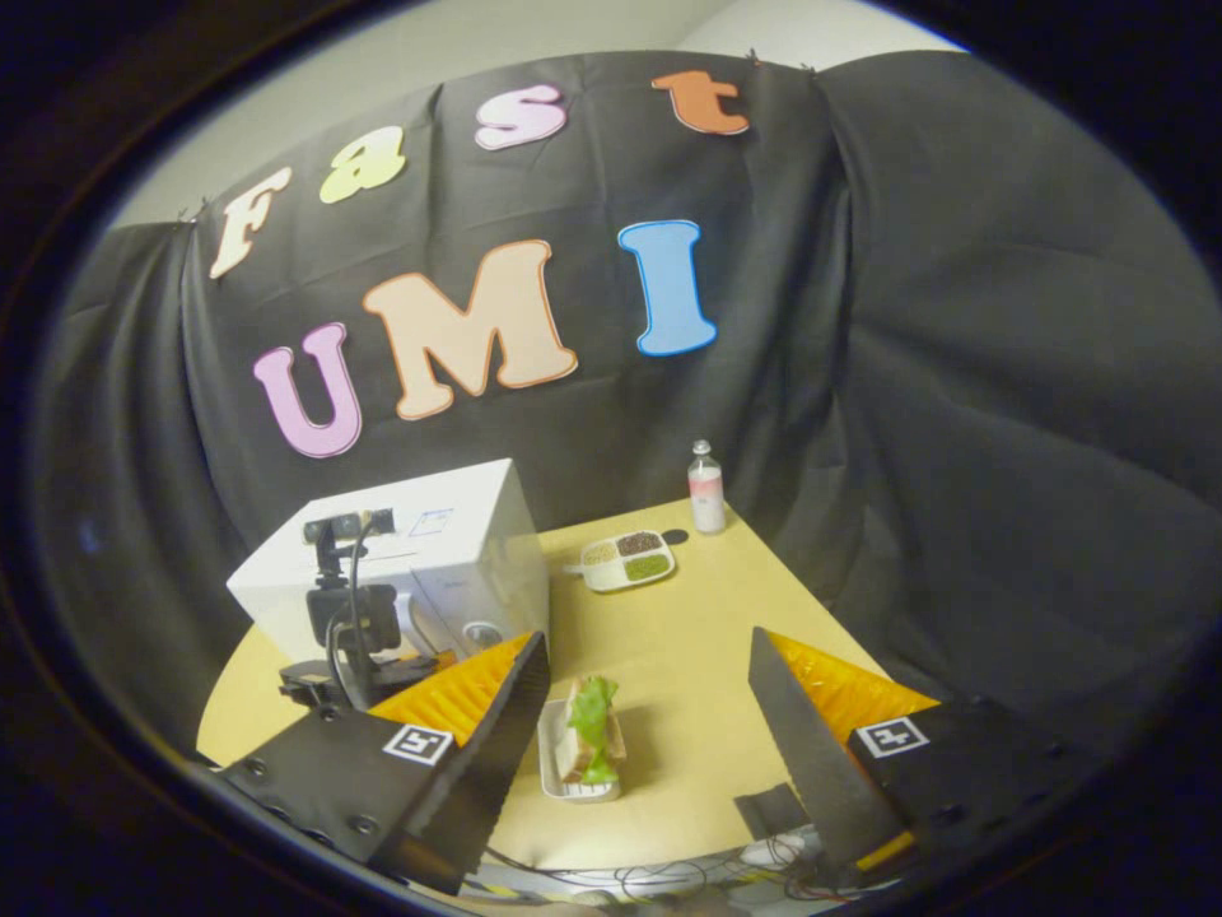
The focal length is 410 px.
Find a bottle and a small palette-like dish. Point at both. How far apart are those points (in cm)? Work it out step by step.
Bottle: at (704, 475), depth ≈ 70.5 cm
Small palette-like dish: at (625, 562), depth ≈ 69.6 cm
Difference across the image ≈ 22.1 cm
Depth difference = 70.5 - 69.6 = 0.9 cm
Distance = √(difference across the image² + depth difference²) = √(22.1² + 0.9²) = 22.1 cm
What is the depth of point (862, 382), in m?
0.78
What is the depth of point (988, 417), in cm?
51.1
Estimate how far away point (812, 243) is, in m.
0.69
